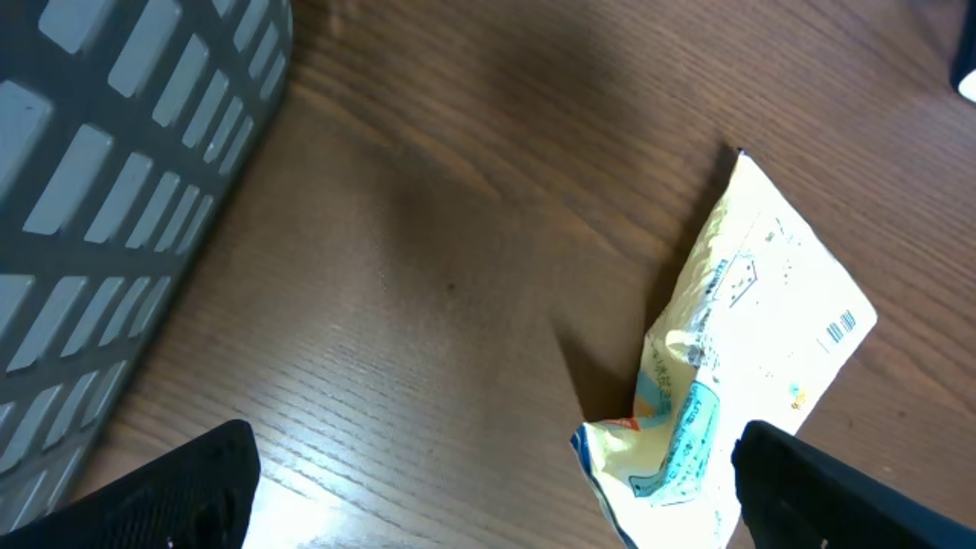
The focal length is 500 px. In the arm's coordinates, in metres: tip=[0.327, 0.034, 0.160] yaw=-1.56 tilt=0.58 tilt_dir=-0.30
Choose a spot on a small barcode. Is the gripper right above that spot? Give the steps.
Small barcode: at (842, 327)
Spot straight below the gripper: (425, 367)
Gap right in the picture ~ 0.220 m
Gap up in the picture ~ 0.024 m
Picture right, in the arm's axes = (cos(yaw), sin(yaw)) = (cos(-1.56), sin(-1.56)) = (0.011, -1.000)
Picture up, in the arm's axes = (-sin(yaw), cos(yaw)) = (1.000, 0.011)
Move = gap right * picture right + gap up * picture up = 0.220 * (0.011, -1.000) + 0.024 * (1.000, 0.011) = (0.026, -0.220) m
Goal = tip + move = (0.327, 0.034) + (0.026, -0.220) = (0.353, -0.186) m
Length of the move = sqrt(0.026**2 + (-0.220)**2) = 0.222 m
Lined up (within 0.02 m)? 0.222 >= 0.02, so no
